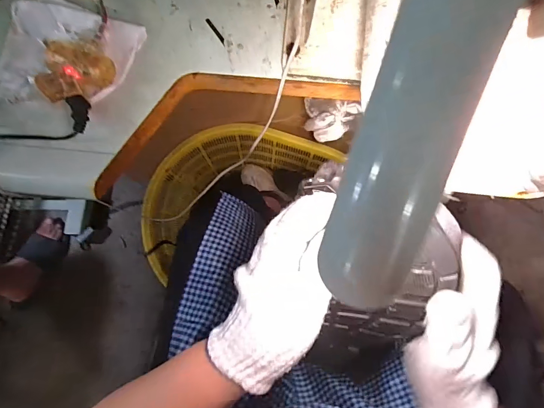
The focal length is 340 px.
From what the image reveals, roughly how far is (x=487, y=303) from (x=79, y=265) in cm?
124.6

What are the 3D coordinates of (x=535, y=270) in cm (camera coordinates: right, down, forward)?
(82.9, 20.6, 108.3)

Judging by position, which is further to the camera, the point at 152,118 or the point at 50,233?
the point at 50,233

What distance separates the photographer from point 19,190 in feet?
1.36

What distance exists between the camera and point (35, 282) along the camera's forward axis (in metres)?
1.15

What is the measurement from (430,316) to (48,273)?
1289mm

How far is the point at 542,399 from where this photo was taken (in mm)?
1071

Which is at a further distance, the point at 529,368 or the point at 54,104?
the point at 529,368

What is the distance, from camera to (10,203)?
117.4 cm

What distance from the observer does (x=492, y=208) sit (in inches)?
44.41

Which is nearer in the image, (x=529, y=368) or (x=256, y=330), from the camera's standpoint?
(x=256, y=330)

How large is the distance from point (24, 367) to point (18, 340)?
11.6 centimetres

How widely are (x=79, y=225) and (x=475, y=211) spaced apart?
4.343ft

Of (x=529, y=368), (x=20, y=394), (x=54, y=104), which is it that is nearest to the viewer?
(x=54, y=104)

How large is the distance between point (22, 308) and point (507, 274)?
1646mm

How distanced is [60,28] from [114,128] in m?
0.15

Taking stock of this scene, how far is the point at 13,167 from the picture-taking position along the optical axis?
391 millimetres

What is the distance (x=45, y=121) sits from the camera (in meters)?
0.38

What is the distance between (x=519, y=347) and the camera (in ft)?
3.67

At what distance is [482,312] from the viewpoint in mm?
264

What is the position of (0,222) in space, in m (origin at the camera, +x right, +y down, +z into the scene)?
(-0.937, 0.062, 1.153)

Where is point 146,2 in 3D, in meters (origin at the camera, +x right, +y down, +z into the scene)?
(-0.166, -0.268, 0.430)

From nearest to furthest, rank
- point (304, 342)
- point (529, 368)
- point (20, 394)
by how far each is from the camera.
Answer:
point (304, 342) → point (529, 368) → point (20, 394)
